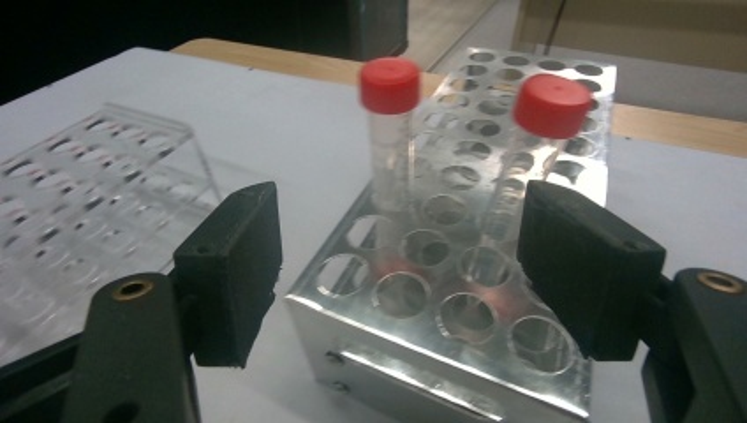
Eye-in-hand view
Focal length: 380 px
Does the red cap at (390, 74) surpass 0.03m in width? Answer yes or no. no
